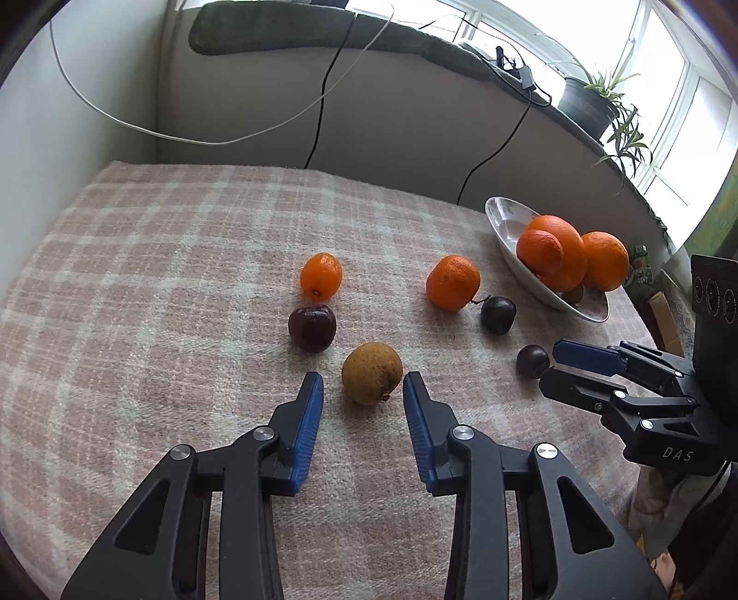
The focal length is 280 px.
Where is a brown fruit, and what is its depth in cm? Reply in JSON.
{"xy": [372, 369], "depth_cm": 11.9}
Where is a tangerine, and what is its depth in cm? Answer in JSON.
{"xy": [452, 284], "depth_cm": 16.6}
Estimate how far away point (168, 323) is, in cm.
12.4
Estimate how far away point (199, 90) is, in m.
0.25
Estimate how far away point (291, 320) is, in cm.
13.4
